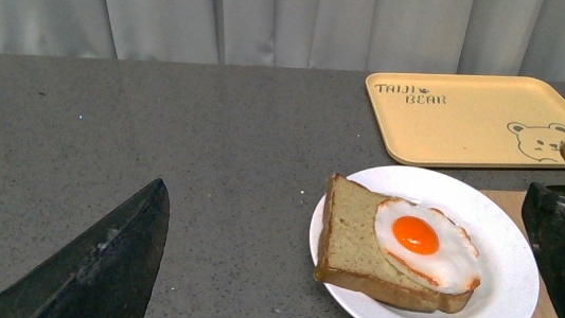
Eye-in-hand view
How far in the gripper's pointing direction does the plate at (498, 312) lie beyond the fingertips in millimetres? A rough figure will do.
It's 139 mm.
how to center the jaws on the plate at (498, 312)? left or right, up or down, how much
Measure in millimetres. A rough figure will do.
The move is 150 mm right and 244 mm down.
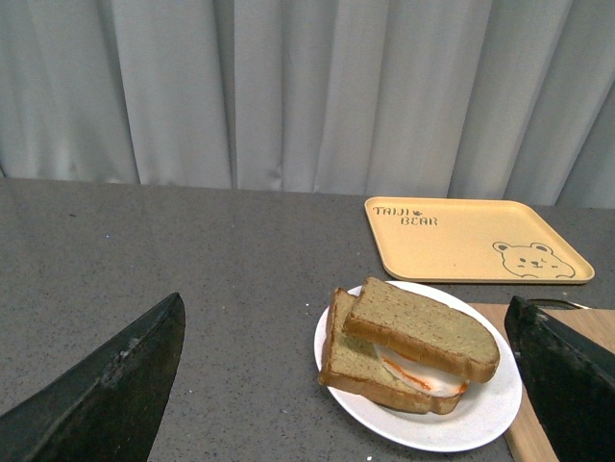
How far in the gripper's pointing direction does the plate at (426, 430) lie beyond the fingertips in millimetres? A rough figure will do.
It's 121 mm.
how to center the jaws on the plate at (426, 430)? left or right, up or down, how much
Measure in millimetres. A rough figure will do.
The move is 92 mm right and 240 mm down.
